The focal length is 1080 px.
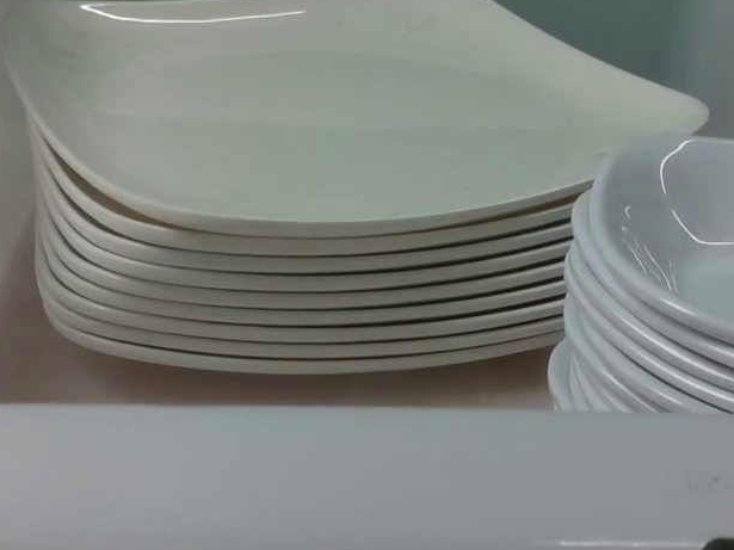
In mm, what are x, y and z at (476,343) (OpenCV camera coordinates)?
(38, 23, 367)

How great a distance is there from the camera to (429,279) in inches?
13.90

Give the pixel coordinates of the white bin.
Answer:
[207,469]

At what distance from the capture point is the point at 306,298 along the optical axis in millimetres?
349

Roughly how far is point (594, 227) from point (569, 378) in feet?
0.148

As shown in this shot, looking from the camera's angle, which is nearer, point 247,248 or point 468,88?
point 247,248

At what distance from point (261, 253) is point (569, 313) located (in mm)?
101

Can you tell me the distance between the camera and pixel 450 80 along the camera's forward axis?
490 mm

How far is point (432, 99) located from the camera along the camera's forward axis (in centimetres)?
47.9

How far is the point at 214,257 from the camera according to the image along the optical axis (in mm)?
342

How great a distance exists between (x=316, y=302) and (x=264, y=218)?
3.5 centimetres

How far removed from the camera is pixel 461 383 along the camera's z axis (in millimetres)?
384

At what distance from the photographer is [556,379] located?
30.8 cm

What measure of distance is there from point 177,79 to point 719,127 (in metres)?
0.254

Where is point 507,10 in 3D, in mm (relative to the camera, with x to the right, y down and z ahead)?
(66, -124, 514)

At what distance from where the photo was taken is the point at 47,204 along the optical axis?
0.371 metres

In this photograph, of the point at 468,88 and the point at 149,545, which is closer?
the point at 149,545

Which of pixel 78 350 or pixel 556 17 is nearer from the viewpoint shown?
pixel 78 350
